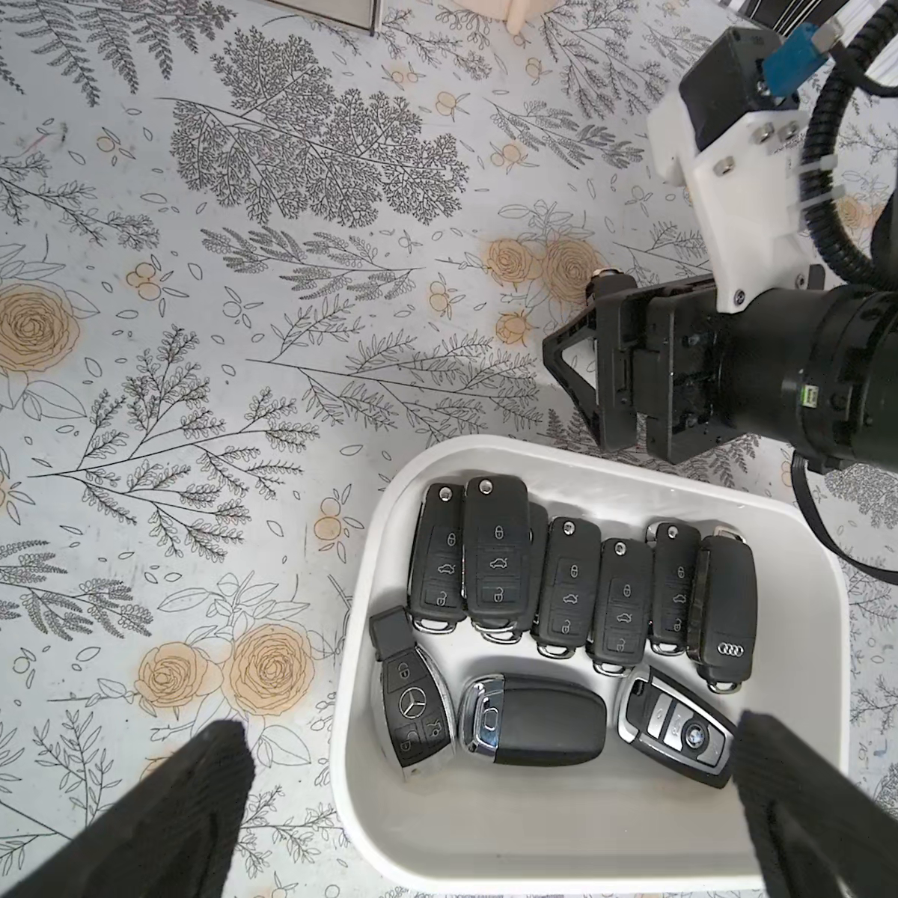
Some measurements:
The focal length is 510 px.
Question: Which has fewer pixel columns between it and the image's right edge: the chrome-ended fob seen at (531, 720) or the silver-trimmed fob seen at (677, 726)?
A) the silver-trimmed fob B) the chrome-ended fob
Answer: A

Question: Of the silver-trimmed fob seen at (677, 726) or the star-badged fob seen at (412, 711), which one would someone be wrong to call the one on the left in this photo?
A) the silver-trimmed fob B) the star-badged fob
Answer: A

